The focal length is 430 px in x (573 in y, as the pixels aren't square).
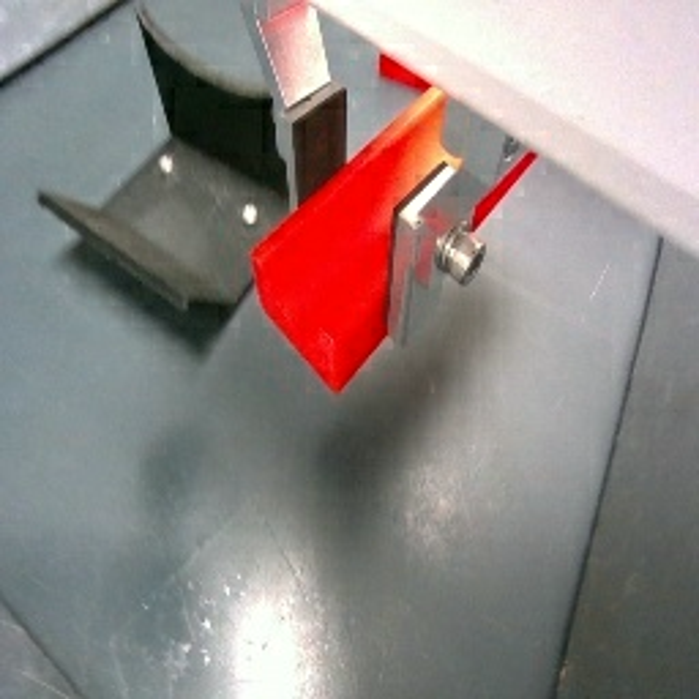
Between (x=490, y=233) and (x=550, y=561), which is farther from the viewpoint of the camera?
(x=490, y=233)

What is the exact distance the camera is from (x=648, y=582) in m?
0.163

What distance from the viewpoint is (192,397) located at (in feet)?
0.758

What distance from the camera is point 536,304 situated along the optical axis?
0.255m

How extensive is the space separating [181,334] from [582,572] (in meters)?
0.226

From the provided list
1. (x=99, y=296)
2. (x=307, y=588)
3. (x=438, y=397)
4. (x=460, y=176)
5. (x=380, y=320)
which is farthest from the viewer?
(x=99, y=296)

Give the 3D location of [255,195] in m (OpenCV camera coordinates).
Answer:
(-0.059, -0.078, 0.288)

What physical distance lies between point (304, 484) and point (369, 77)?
0.897 feet

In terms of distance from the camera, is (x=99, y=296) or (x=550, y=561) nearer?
(x=550, y=561)

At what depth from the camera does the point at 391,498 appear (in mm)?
206

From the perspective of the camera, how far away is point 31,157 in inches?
12.67

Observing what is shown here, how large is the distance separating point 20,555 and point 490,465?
0.742 feet

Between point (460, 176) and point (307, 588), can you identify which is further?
point (307, 588)

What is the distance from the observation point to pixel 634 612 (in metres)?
0.161

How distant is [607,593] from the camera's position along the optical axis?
17.1 centimetres

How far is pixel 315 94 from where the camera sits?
130 mm

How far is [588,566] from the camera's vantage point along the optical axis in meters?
0.183

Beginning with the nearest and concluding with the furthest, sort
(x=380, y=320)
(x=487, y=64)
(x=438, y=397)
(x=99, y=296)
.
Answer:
(x=487, y=64) → (x=380, y=320) → (x=438, y=397) → (x=99, y=296)

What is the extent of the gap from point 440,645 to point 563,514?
76mm

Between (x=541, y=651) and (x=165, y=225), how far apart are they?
27.3cm

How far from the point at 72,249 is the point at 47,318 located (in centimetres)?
4.3

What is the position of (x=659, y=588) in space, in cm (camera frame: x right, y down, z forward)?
(12.0, 6.8, 16.0)

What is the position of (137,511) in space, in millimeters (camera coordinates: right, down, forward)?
(-99, 59, 205)
